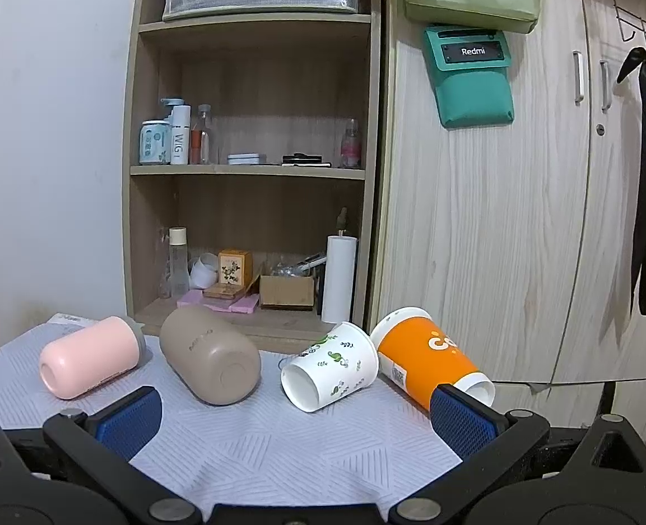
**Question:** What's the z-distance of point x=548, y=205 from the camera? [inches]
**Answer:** Looks like 26.1 inches.

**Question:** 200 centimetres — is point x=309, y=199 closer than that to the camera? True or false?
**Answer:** true

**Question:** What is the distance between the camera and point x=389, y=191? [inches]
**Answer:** I'd estimate 26.7 inches.

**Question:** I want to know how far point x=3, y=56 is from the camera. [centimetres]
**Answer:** Roughly 101.8 centimetres from the viewpoint.

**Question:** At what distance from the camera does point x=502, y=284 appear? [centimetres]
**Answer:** The depth is 69.7 centimetres.

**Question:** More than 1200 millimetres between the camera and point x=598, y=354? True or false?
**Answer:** false

